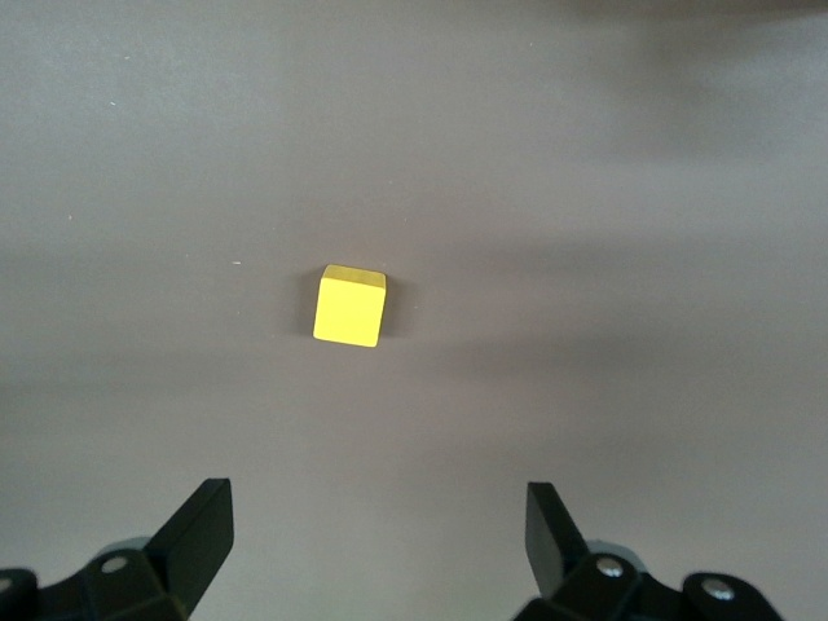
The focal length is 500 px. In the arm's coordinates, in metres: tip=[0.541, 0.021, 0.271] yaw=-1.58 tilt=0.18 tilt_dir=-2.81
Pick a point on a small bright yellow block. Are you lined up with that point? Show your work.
Small bright yellow block: pixel (352, 294)
Spot straight below the gripper: (381, 308)
Error right in the image ≈ -0.022 m
Error up in the image ≈ 0.012 m
Image right, in the arm's axes = (cos(yaw), sin(yaw)) = (cos(-1.58), sin(-1.58)) = (-0.009, -1.000)
Image up, in the arm's axes = (-sin(yaw), cos(yaw)) = (1.000, -0.009)
Move = error right × image right + error up × image up = -0.022 × (-0.009, -1.000) + 0.012 × (1.000, -0.009) = (0.012, 0.022) m
Target = tip + move = (0.541, 0.021) + (0.012, 0.022) = (0.553, 0.043) m
Length of the move = √(0.012² + 0.022²) = 0.025 m
Lined up (within 0.02 m)? 0.025 ≥ 0.02, so no
